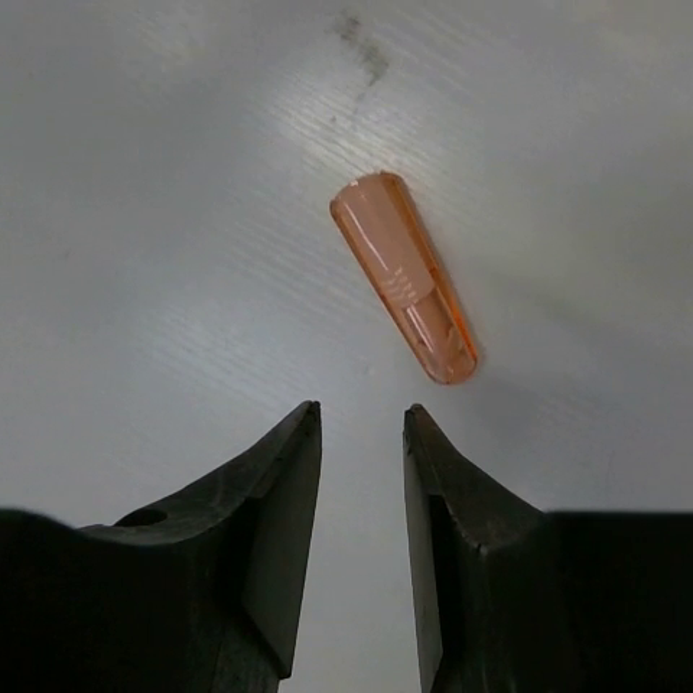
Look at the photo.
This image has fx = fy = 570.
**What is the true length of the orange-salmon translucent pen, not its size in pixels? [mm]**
85 mm

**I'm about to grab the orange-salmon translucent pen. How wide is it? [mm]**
24 mm

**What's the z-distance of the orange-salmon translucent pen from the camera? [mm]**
204 mm

